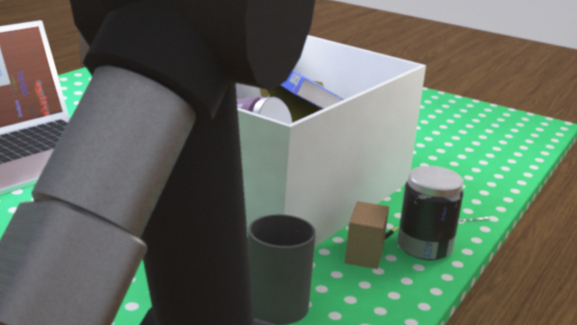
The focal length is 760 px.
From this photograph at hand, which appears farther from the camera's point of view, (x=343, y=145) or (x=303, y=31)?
(x=343, y=145)

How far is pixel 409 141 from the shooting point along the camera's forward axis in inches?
52.44

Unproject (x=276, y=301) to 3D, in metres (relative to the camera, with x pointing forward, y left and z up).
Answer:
(0.950, 0.014, -0.173)

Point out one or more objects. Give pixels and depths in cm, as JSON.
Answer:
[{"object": "mug", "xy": [281, 267], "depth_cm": 93.0}, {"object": "jar", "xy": [430, 213], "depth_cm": 109.6}, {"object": "box", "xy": [366, 234], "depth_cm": 108.4}]

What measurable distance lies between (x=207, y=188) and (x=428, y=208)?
2.185 ft

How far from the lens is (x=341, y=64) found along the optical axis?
54.66 inches

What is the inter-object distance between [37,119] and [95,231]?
1.20 metres

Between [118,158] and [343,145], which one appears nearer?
[118,158]

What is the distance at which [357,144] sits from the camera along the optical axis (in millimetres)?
1169

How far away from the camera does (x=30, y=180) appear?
1.27 m

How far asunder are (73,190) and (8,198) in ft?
3.02

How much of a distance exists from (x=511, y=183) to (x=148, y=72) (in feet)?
3.69

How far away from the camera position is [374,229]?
1.08m

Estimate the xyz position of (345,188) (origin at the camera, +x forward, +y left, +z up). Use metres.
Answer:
(1.177, -0.088, -0.040)

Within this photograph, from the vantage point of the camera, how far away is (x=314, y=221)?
1123 mm

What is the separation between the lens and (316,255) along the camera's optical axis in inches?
44.43

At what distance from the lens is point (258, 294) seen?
37.62 inches
